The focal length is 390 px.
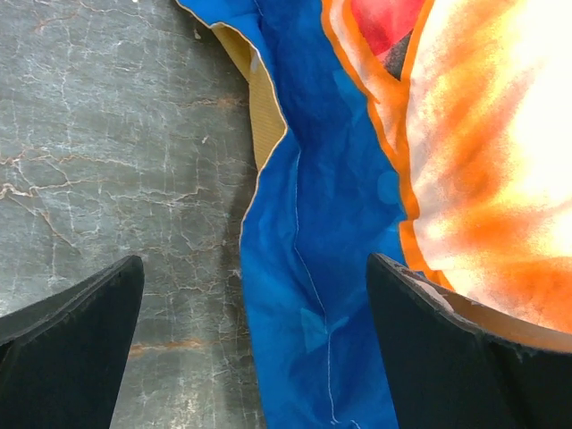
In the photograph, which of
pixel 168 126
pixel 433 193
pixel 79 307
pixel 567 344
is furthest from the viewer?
pixel 168 126

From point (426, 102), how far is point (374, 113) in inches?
0.89

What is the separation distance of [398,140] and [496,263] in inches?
2.42

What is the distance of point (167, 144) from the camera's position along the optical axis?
0.805ft

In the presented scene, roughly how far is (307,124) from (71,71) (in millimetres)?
149

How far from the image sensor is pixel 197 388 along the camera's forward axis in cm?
21.4

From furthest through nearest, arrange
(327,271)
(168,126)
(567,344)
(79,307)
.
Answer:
(168,126), (327,271), (79,307), (567,344)

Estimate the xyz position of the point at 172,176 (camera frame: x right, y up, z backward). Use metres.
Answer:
(-0.073, 0.024, -0.241)

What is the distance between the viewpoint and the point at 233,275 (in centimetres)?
24.4

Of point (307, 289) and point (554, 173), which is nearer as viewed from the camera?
point (554, 173)

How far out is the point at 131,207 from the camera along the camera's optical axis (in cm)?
22.2

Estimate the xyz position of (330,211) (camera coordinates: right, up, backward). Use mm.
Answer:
(23, 2, -205)

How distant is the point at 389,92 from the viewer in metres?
0.170

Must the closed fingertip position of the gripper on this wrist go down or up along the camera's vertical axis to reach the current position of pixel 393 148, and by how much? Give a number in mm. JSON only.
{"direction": "up", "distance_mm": 47}

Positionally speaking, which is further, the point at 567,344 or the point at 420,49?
the point at 420,49

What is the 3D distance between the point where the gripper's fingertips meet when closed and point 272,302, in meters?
0.055

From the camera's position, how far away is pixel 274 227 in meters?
0.215

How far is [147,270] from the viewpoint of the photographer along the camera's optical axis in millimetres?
217

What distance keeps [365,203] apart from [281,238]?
53 millimetres

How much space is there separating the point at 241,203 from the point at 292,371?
113 mm

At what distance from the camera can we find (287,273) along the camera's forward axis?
205 millimetres

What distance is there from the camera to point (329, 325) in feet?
0.648

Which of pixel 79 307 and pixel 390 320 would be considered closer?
pixel 79 307

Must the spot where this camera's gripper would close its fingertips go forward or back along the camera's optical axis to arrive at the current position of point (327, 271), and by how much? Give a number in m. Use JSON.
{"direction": "forward", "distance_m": 0.046}

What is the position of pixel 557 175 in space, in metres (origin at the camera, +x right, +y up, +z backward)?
(0.095, 0.014, -0.143)

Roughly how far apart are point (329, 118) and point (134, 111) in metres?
0.127

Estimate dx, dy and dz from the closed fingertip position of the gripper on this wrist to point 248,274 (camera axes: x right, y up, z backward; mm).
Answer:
(-6, -12, -47)
